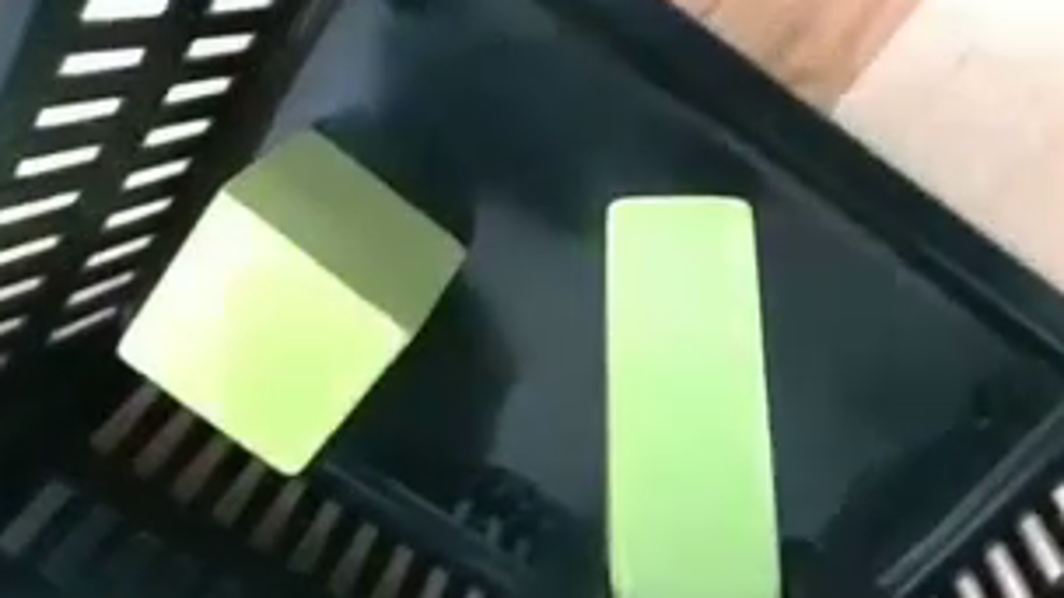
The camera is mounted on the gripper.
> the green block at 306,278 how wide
~2.9 centimeters
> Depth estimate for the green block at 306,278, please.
~14.3 centimeters
